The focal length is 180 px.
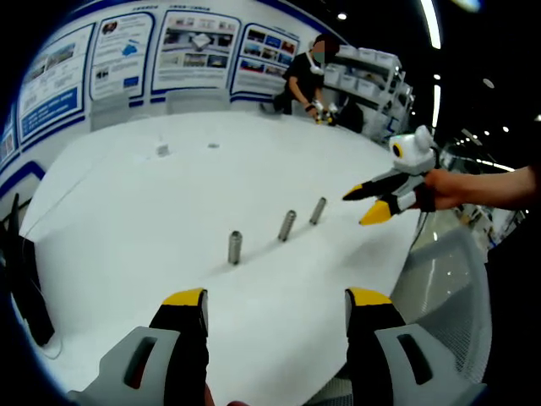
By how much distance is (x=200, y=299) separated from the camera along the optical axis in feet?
0.28

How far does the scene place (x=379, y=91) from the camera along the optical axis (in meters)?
1.91

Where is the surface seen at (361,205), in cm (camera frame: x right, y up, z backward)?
(23.4, 0.4, -43.8)

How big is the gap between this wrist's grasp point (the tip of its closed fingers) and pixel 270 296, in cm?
10.7

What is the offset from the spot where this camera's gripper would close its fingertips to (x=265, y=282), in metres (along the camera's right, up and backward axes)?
(-0.014, -0.041, -0.106)

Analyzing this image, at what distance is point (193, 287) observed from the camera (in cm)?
19.1

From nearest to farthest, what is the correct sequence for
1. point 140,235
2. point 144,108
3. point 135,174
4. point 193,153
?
point 140,235 → point 135,174 → point 193,153 → point 144,108

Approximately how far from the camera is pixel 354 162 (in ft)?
2.39

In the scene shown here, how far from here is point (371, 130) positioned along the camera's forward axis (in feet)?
6.73

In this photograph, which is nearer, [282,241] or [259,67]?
[282,241]

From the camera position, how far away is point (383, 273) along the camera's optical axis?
26.8cm

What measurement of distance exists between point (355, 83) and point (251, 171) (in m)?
2.60

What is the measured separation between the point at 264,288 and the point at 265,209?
16.1 centimetres

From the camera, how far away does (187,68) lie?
1.38m

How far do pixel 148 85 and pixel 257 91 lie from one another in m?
1.48

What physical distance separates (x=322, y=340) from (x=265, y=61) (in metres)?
2.74

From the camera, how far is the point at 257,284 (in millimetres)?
217

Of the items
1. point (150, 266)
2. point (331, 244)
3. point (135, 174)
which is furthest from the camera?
point (135, 174)

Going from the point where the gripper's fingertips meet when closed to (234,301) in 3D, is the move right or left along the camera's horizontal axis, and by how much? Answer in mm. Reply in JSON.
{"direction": "left", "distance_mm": 50}

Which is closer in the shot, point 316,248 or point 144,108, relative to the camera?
point 316,248

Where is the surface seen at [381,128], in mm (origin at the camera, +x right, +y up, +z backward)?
(1891, 1386, -2506)

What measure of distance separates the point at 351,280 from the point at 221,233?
219 millimetres

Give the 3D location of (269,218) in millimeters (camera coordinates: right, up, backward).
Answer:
(-8, -20, -322)

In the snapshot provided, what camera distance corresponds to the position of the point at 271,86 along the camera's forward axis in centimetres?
221.8

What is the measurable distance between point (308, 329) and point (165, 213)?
283 mm

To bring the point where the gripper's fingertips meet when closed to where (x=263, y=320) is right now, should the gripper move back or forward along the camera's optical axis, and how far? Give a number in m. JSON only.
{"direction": "forward", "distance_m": 0.065}

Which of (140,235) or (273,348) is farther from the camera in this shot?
(140,235)
